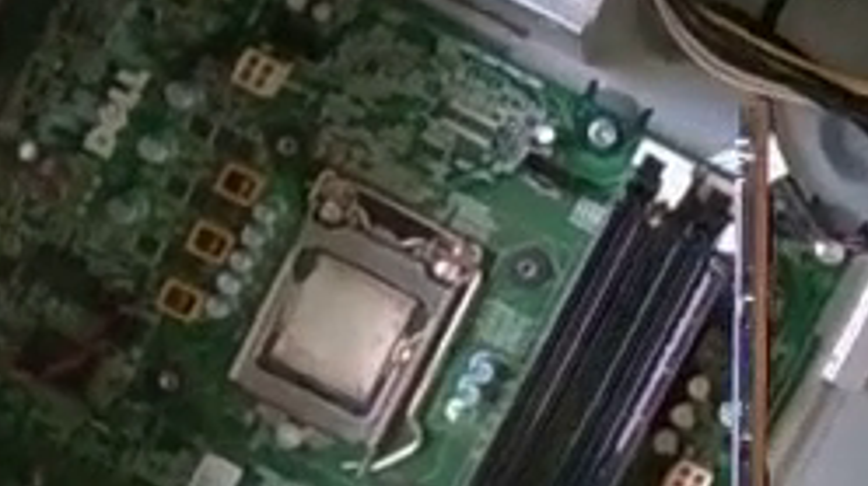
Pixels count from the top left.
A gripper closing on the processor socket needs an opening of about 5.0 cm.
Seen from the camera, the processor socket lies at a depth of 38.5 cm.
